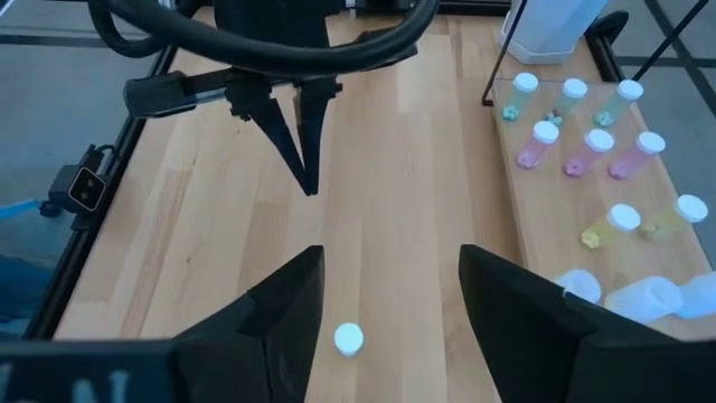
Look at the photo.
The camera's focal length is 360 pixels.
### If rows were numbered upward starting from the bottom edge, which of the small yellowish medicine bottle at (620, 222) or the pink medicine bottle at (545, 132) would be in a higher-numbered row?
The pink medicine bottle.

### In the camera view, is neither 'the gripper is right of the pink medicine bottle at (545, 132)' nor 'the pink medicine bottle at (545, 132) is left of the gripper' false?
No.

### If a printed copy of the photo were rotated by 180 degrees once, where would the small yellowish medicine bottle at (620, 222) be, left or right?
Left.

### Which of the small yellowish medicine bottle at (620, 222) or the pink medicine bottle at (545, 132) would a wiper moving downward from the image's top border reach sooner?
The pink medicine bottle.

